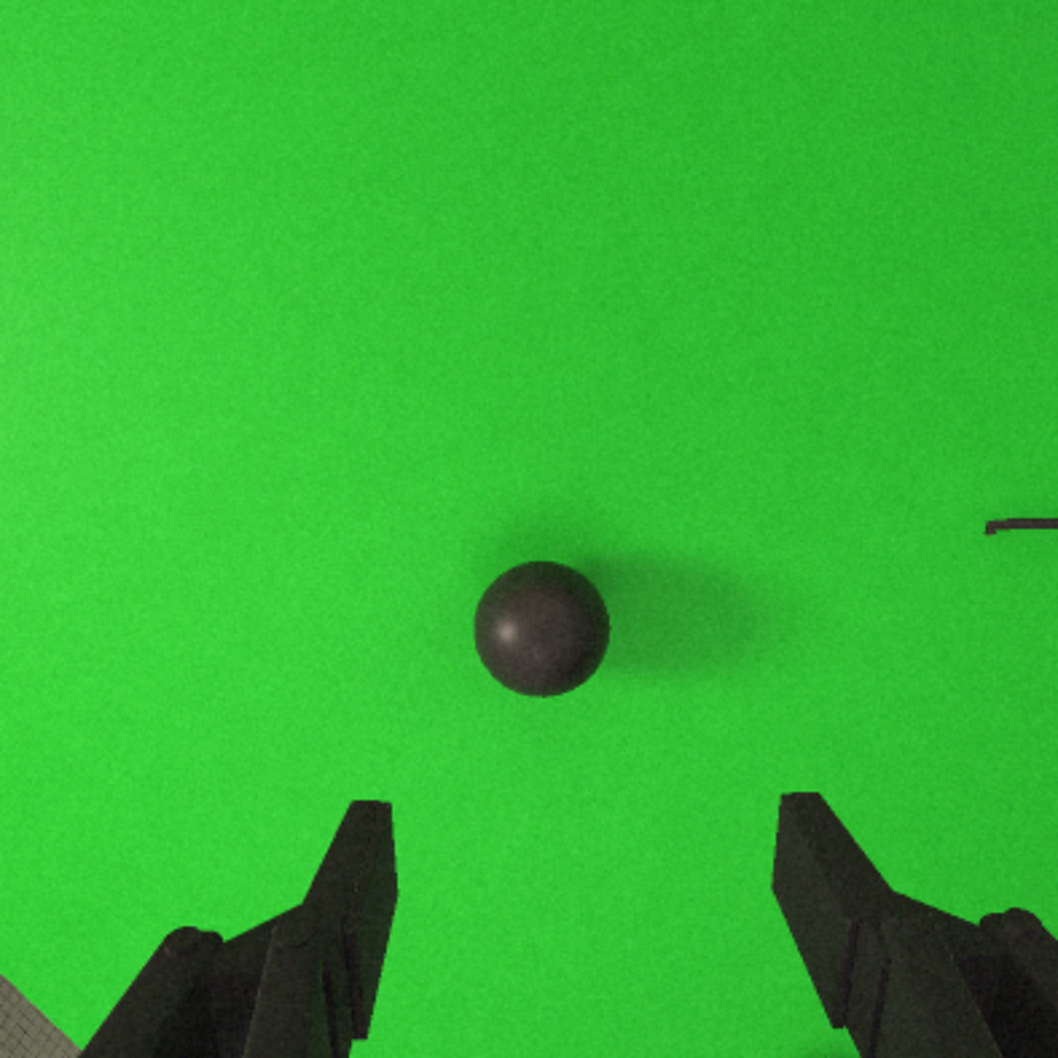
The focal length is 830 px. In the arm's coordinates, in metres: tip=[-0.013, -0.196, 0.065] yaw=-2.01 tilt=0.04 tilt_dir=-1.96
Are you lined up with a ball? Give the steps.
Ball: at (541, 629)
Spot straight below the gripper: (555, 673)
Gap right in the picture ≈ -0.004 m
Gap up in the picture ≈ 0.013 m
Picture right, in the arm's axes = (cos(yaw), sin(yaw)) = (cos(-2.01), sin(-2.01)) = (-0.425, -0.905)
Picture up, in the arm's axes = (-sin(yaw), cos(yaw)) = (0.905, -0.425)
Move = gap right × picture right + gap up × picture up = -0.004 × (-0.425, -0.905) + 0.013 × (0.905, -0.425) = (0.013, -0.002) m
Target = tip + move = (-0.013, -0.196) + (0.013, -0.002) = (0.000, -0.198) m
Length of the move = √(0.013² + (-0.002)²) = 0.013 m
Lined up (within 0.02 m)? 0.013 < 0.02, so yes
